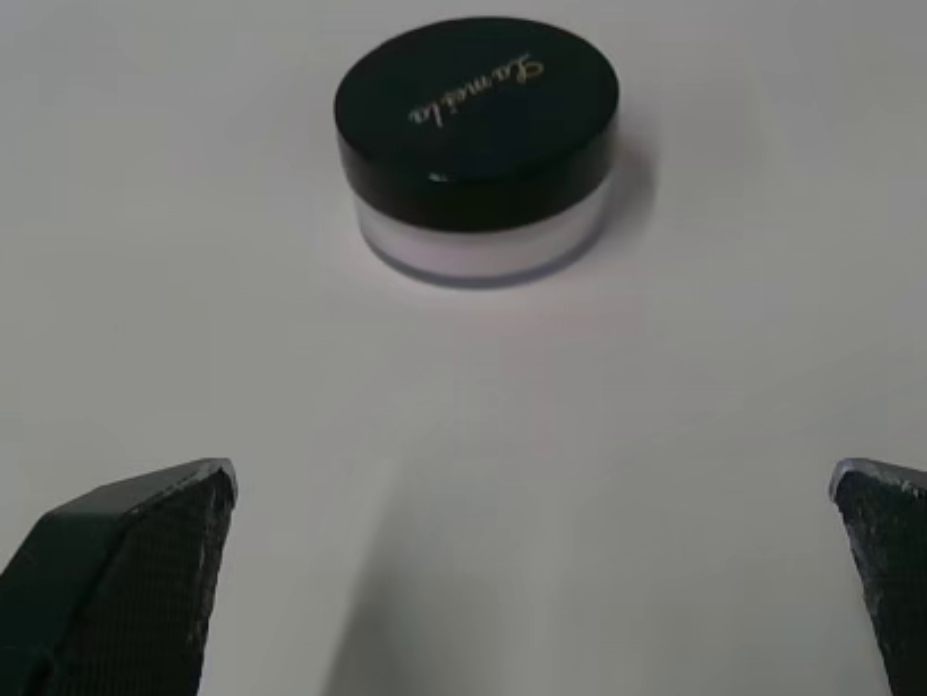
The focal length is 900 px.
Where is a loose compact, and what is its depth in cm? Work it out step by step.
Location: (479, 146)
Opposite edges: (341, 150), (615, 150)
Span in pixels = 615 - 341 = 274 px
Real span ≈ 5.0 cm
Depth = focal length · real span / span in pixels = 900 · 5.0 / 274 = 16.4 cm
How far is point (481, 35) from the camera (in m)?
0.178
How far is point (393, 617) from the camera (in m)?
0.128
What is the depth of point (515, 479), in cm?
14.1
